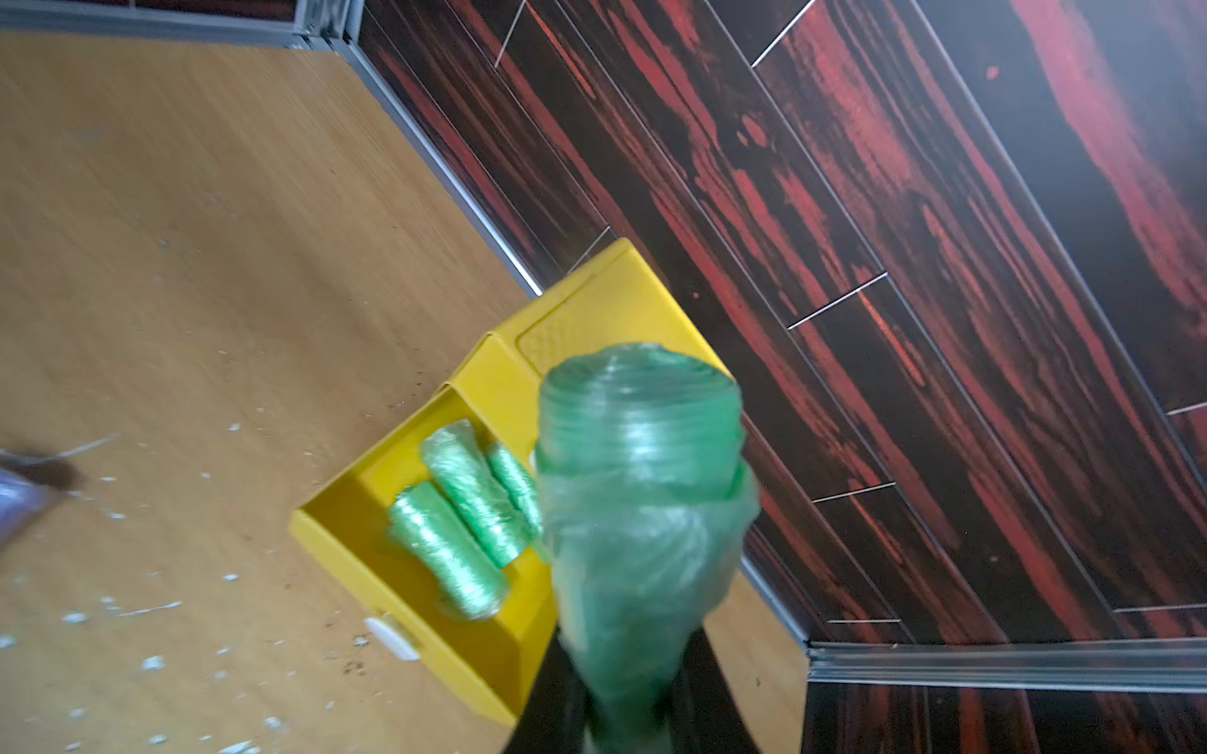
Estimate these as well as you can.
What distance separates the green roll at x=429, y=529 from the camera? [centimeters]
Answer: The green roll at x=429, y=529 sits about 30.3 centimeters away.
